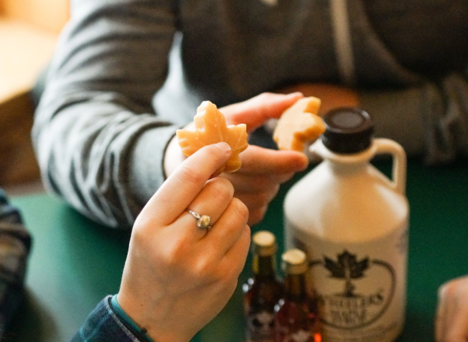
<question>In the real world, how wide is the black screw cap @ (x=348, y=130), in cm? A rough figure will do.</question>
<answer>4 cm</answer>
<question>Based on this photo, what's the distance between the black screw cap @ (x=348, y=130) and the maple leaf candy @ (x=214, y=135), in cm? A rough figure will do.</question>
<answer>10 cm</answer>
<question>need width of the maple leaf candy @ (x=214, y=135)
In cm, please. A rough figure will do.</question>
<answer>5 cm</answer>
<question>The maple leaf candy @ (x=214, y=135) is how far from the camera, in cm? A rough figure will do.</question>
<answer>49 cm</answer>
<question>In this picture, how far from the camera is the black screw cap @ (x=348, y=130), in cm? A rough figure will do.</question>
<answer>53 cm</answer>
